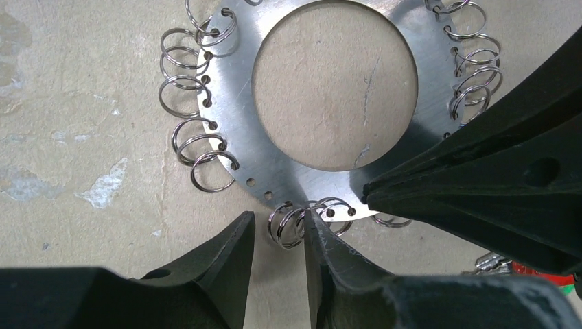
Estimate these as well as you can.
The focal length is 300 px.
Question: If you measured straight from the surface at column 349, row 304 to the surface at column 51, row 96 with a ruler, what would you get? Answer in inches. Answer in JSON.
Answer: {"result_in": 6.6}

Question: What distance separates the surface at column 51, row 96 from the camera? Answer in inches. Answer in JSON.
Answer: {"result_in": 5.6}

Question: What's the range from the camera to the surface at column 431, row 167? Answer in inches. Answer in JSON.
Answer: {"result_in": 4.5}

Question: Checking: how far is the surface at column 533, row 212 from my camera right now? Answer in inches. Answer in JSON.
Answer: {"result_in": 4.0}

Question: Depth comparison between the surface at column 490, row 149 and the surface at column 492, row 85: which is farther? Answer in JSON.
Answer: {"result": "surface at column 492, row 85"}

Question: Quick one: depth of the surface at column 349, row 304? Answer in inches. Answer in JSON.
Answer: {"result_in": 1.8}

Question: For this image, determine the depth of the surface at column 228, row 242. Answer in inches. Answer in JSON.
Answer: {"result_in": 3.8}

